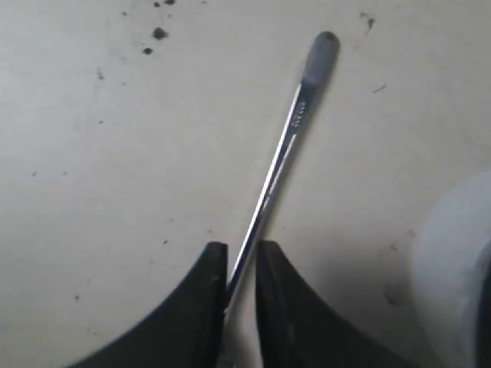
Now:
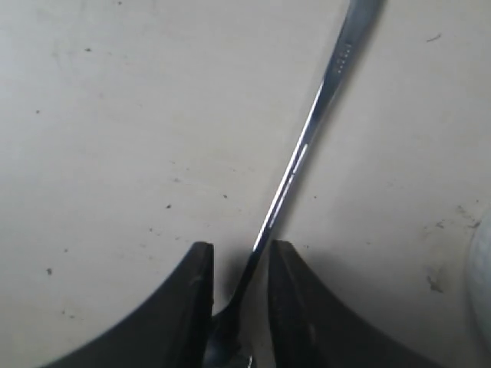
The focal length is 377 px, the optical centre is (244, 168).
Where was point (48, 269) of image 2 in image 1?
[76, 296]
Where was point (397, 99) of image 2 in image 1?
[349, 143]
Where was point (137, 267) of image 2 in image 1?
[143, 292]
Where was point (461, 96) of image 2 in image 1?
[405, 136]
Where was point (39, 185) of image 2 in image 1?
[65, 230]
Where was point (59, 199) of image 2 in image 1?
[80, 241]
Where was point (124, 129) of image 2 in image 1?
[127, 183]
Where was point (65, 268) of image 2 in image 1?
[88, 295]
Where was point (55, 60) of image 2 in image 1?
[72, 133]
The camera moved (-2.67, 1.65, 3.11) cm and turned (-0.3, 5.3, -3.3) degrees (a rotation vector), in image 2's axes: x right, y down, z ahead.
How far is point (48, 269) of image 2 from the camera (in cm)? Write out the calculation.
Match in image 1: (76, 296)
Lens distortion: small
Without the rotation = (76, 296) rotated by (0.3, -5.3, 3.3) degrees = (25, 289)
Shift in x = 25 − 48 = -23 px
Pixels from centre = 25 − 244 = -219 px
Depth = (focal length × move right − pixels from centre × move ahead) ÷ shift = (377 × (-2.67) − (-219) × 3.11) ÷ (-23) = (-1006.59 − (-681.09)) ÷ (-23) = -325.5 ÷ (-23) = 14.2 cm
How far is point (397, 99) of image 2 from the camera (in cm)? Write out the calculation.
Match in image 1: (349, 143)
Lens distortion: small
Without the rotation = (349, 143) rotated by (0.3, -5.3, 3.3) degrees = (314, 147)
Shift in x = 314 − 397 = -83 px
Pixels from centre = 314 − 244 = 70 px
Depth = (focal length × move right − pixels from centre × move ahead) ÷ shift = (377 × (-2.67) − 70 × 3.11) ÷ (-83) = (-1006.59 − 217.7) ÷ (-83) = -1224.29 ÷ (-83) = 14.8 cm
